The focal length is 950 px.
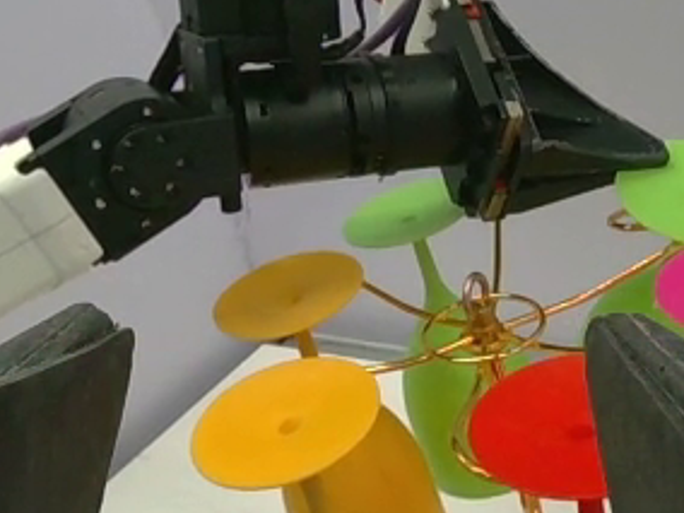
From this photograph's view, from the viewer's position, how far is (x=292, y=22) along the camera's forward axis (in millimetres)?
406

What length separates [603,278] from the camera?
2.807ft

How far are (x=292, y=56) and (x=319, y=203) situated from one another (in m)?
0.620

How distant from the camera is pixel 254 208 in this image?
1110 mm

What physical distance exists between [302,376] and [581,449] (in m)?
0.124

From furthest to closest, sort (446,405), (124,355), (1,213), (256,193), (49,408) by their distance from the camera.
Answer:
(256,193) → (446,405) → (1,213) → (124,355) → (49,408)

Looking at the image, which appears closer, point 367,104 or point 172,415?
point 367,104

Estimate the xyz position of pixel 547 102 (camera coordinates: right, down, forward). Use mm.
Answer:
(101, -75, 456)

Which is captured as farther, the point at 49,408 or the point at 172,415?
the point at 172,415

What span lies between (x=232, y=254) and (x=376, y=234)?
2.220 ft

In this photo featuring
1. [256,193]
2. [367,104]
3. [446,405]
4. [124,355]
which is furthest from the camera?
[256,193]

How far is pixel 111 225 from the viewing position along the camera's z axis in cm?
40.5

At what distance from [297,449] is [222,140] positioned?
13.5cm

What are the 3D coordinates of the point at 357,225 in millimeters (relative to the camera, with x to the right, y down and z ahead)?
(9, -17, 505)

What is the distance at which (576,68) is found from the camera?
0.757 meters

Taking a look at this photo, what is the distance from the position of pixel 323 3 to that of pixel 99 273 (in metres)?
0.658

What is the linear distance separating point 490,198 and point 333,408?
5.74 inches

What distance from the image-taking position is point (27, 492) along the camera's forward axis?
111mm

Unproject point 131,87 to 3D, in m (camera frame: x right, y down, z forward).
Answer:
(-0.091, -0.073, 0.408)

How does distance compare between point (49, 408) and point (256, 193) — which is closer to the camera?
point (49, 408)

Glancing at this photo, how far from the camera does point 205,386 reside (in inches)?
44.57

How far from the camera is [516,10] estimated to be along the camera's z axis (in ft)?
2.505

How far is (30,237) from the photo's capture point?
39.7 centimetres
